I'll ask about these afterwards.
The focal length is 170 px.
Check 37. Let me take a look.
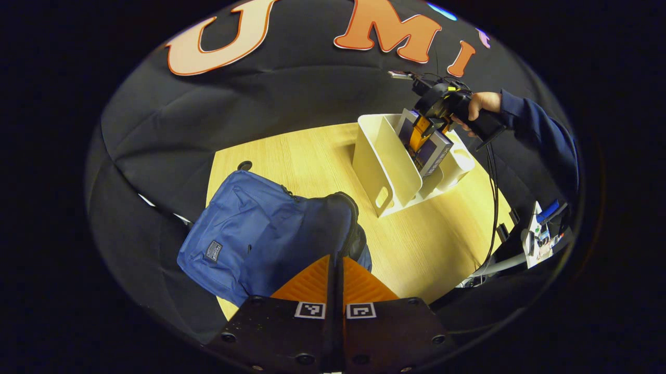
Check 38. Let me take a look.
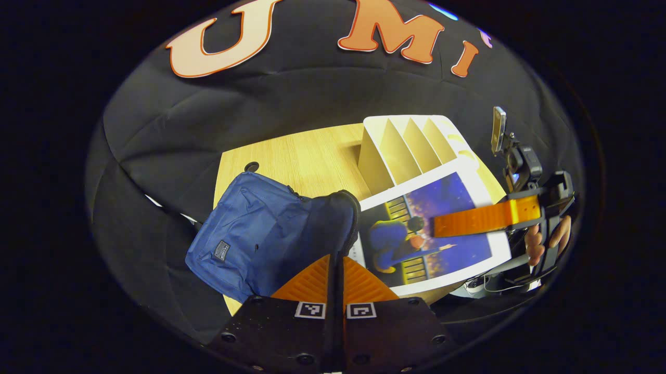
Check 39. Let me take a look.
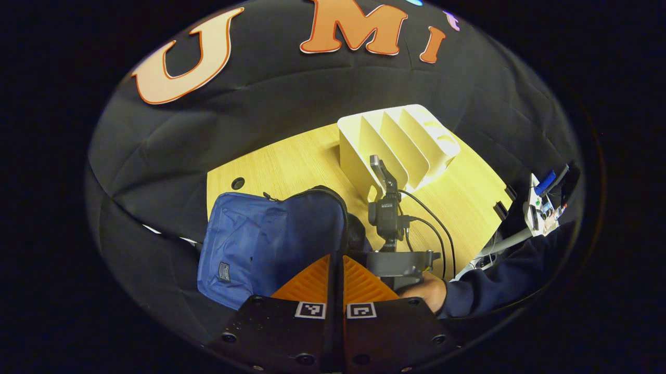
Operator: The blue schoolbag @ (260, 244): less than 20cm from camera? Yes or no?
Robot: no
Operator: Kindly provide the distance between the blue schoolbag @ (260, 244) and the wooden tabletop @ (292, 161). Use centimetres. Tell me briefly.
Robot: I'd say 36.9cm.
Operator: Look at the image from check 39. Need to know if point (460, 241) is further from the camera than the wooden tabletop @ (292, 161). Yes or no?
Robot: no
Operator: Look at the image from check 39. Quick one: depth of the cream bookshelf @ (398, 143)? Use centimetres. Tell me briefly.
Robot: I'd estimate 47.2cm.
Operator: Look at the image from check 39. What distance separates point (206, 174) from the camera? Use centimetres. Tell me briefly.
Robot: Looks like 57.4cm.
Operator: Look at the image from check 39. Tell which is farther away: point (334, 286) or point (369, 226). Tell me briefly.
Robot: The farther one is point (369, 226).
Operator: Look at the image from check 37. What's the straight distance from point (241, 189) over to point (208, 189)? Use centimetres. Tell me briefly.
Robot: They're about 28.1cm apart.
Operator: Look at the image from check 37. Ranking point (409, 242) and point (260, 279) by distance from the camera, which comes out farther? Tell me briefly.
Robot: The farther one is point (409, 242).
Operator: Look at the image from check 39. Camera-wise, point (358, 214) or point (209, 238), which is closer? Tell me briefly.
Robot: I'd say point (209, 238).
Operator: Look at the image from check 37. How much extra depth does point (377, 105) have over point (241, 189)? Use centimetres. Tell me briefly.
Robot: 24.8cm farther.
